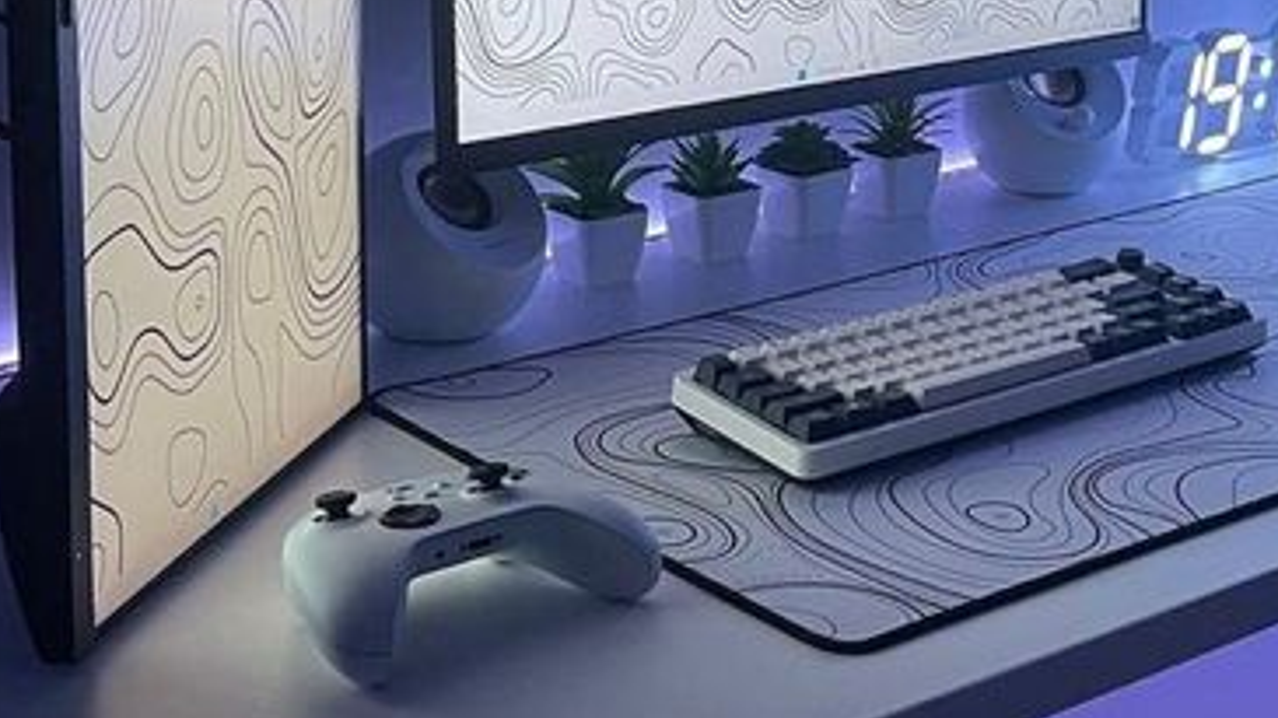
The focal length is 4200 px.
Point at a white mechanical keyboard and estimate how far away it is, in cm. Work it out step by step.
Pixel: (961, 366)
Edge pixels: (695, 422), (1241, 302)
Size in the image = sqrt((1241 - 695)^2 + (422 - 302)^2) = 559 px
Real size: about 30.4 cm
Depth = focal length * real size / size in the image = 4200 * 30.4 / 559 = 228.4 cm
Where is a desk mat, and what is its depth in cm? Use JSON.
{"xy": [1164, 432], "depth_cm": 226.7}
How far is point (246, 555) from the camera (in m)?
2.084
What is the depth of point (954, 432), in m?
2.233
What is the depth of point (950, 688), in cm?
197.0
